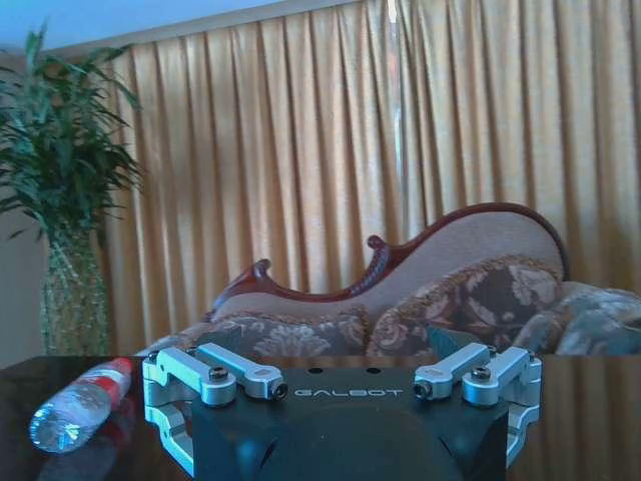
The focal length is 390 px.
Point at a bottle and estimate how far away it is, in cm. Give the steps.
Pixel: (81, 404)
Opposite edges: (66, 387), (102, 423)
Size in pixels = sqrt((102 - 66)^2 + (423 - 387)^2) = 51 px
True size: about 6.0 cm
Distance = focal length * true size / size in pixels = 390 * 6.0 / 51 = 45.9 cm
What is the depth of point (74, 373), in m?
0.708
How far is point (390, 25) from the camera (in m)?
2.275
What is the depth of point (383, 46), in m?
2.283
